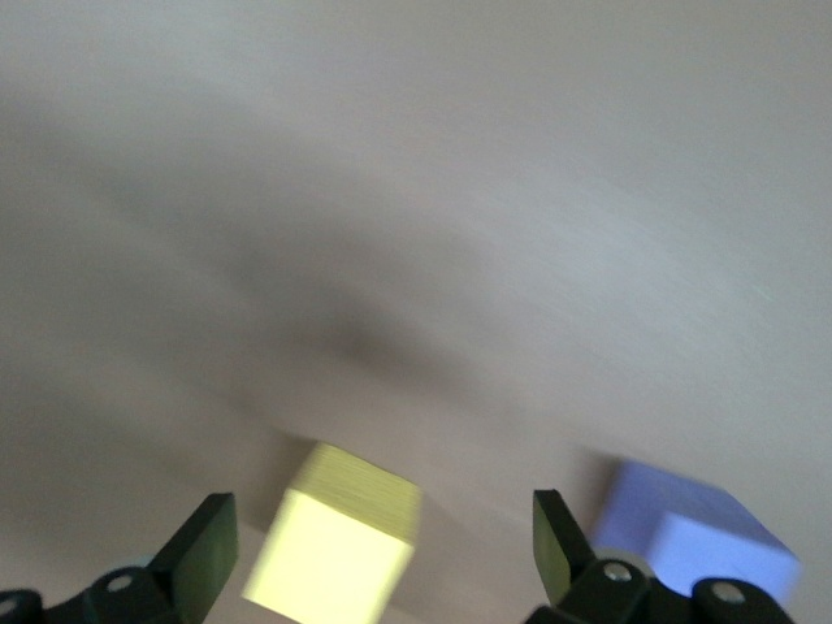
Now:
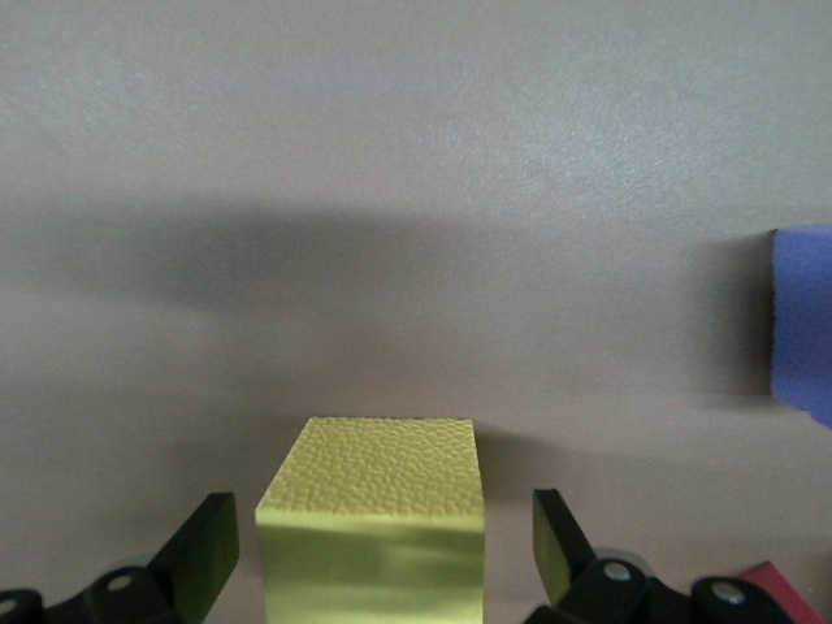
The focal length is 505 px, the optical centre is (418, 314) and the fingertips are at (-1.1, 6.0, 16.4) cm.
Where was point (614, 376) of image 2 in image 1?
[511, 494]
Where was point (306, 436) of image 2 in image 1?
[323, 455]
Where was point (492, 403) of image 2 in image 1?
[435, 483]
